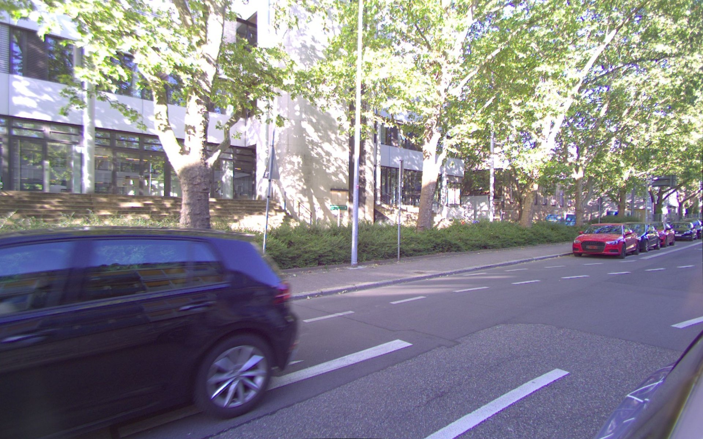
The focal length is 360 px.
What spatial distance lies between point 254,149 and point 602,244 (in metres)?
18.7

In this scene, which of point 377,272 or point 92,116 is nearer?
point 377,272

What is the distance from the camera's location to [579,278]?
916 centimetres

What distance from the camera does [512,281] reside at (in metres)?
8.72

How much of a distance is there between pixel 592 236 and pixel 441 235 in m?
6.73

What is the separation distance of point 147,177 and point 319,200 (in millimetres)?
10845

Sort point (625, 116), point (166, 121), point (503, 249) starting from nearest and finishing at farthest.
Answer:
1. point (166, 121)
2. point (503, 249)
3. point (625, 116)

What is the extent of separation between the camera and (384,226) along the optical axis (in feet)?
45.1

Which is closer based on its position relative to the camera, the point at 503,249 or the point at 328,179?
the point at 503,249

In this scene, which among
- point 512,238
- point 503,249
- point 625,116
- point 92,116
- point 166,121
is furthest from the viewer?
point 625,116

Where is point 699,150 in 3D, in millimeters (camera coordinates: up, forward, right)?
(5333, 31163, 30200)

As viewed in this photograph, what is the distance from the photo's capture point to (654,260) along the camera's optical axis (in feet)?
43.0

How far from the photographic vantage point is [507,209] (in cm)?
4879

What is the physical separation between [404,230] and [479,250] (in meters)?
3.87

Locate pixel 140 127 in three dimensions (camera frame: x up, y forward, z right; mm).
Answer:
(2510, 10760, -6109)

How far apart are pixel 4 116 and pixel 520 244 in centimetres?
2367

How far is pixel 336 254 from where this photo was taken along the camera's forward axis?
1051 centimetres

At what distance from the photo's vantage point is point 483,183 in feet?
138

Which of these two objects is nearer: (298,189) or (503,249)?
(503,249)

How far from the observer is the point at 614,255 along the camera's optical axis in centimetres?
1533

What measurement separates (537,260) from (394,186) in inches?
776

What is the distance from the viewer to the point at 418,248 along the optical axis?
504 inches

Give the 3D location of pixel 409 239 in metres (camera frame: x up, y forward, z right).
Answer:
(-0.83, 12.94, 2.25)
